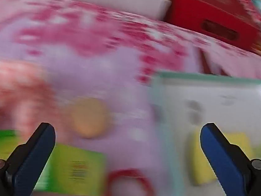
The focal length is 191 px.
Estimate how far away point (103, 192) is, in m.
0.16
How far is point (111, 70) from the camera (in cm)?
28.0
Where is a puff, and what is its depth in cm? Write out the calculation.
Position in the image: (90, 118)
Edges: (79, 98), (98, 136)
Apparent size = sqrt((98 - 79)**2 + (136 - 98)**2) = 42 px
Actual size ~ 5.1 cm
Distance = focal length * actual size / apparent size = 191 * 5.1 / 42 = 23.2 cm
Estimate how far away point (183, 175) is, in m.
0.21
